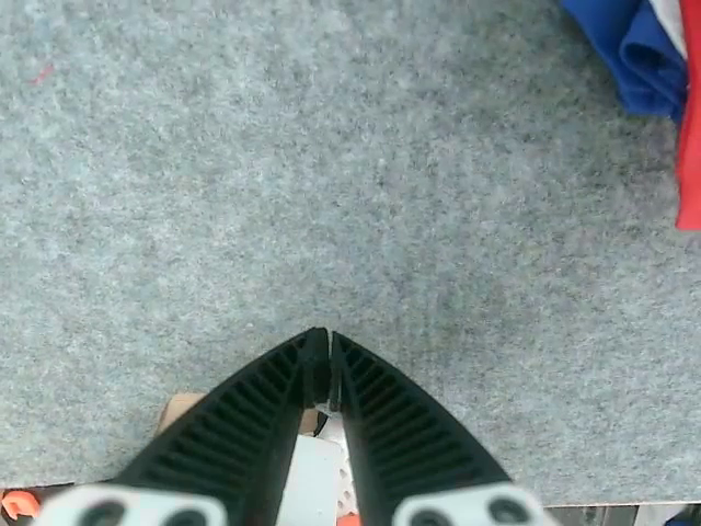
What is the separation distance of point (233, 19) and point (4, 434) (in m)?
0.26

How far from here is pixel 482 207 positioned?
196mm

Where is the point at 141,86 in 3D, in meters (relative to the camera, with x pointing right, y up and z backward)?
(-0.080, 0.065, -0.181)

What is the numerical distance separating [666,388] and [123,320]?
257 mm

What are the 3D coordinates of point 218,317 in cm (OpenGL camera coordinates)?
(-6.5, -2.5, -22.7)

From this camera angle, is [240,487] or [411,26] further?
[411,26]

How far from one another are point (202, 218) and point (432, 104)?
0.10 meters

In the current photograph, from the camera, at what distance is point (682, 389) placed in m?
0.23

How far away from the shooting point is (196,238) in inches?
8.23

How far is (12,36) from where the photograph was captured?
175 millimetres

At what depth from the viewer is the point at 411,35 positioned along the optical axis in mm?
169

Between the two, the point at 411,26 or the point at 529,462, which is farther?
the point at 529,462

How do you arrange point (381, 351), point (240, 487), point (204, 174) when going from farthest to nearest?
point (381, 351) → point (204, 174) → point (240, 487)

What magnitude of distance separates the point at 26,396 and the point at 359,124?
0.22m

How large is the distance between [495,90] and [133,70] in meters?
0.13

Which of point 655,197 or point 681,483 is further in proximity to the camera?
point 681,483

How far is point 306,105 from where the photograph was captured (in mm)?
181

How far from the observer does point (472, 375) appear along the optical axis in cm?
23.6

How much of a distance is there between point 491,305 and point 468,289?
13mm

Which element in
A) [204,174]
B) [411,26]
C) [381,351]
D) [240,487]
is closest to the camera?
[240,487]

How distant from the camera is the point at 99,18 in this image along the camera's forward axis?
6.74 inches

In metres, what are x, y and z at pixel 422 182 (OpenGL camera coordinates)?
(0.024, 0.032, -0.193)

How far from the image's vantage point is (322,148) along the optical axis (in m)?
0.19
